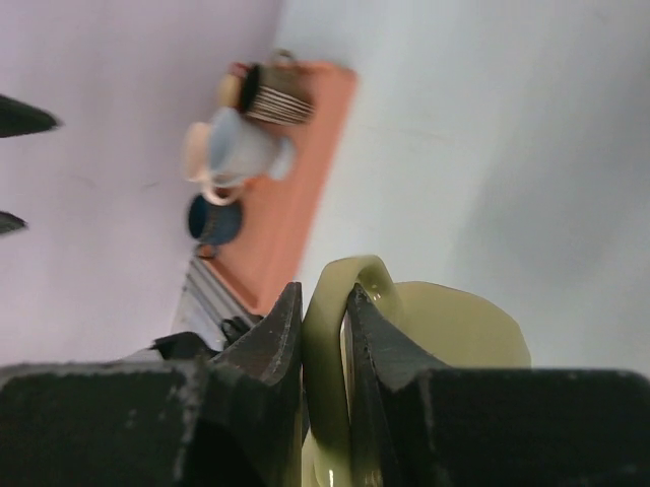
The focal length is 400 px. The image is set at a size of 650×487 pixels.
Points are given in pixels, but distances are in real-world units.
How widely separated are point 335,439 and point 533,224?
278 millimetres

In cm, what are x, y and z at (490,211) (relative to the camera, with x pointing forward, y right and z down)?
(34.9, 14.1, -3.1)

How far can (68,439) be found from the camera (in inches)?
1.21

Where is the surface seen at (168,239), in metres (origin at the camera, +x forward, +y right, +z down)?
(0.754, -0.308, -0.012)

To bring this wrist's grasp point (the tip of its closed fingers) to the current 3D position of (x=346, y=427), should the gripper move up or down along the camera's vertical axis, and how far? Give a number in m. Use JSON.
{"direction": "down", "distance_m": 0.033}

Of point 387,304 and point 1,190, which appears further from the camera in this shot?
point 1,190

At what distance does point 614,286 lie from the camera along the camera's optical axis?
0.904 ft

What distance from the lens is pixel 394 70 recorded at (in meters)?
0.450

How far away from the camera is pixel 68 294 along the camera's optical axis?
2.259ft

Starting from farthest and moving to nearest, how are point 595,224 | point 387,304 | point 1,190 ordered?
point 1,190 → point 595,224 → point 387,304

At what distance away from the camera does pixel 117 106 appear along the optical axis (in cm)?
61.7

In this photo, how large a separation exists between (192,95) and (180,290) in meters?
0.382

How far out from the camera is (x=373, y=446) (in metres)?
0.063

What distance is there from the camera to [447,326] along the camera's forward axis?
0.552ft

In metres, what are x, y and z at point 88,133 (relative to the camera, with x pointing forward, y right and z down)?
(0.610, -0.374, -0.175)

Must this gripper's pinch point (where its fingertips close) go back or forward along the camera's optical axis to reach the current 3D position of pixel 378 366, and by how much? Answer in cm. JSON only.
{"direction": "back", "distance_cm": 7.7}

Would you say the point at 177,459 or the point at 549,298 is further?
the point at 549,298

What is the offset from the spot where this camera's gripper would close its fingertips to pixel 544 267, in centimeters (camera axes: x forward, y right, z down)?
(16.2, 17.1, 0.0)

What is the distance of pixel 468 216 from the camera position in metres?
0.364

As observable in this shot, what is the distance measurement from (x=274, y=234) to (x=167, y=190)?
0.908ft

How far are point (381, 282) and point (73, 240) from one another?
674 millimetres

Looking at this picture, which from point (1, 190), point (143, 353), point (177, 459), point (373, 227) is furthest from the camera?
point (1, 190)

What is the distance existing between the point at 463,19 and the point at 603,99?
16.6 cm

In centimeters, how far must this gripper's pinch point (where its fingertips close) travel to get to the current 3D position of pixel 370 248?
30.6

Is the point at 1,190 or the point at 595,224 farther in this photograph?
the point at 1,190

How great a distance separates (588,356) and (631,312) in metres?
0.042

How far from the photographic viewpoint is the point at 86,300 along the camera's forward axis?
2.332 feet
